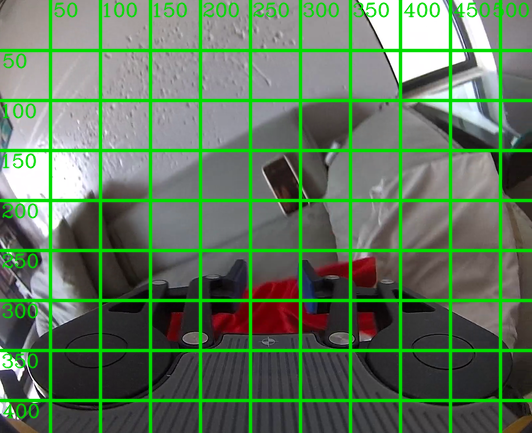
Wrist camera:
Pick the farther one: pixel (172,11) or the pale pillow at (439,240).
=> Pixel (172,11)
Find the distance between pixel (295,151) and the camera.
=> Approx. 26.2 inches
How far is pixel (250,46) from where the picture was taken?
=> Approx. 24.9 inches
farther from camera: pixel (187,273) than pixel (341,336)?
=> Yep
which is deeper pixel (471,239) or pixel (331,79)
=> Pixel (331,79)
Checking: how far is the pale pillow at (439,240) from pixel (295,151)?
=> Approx. 19.3 inches
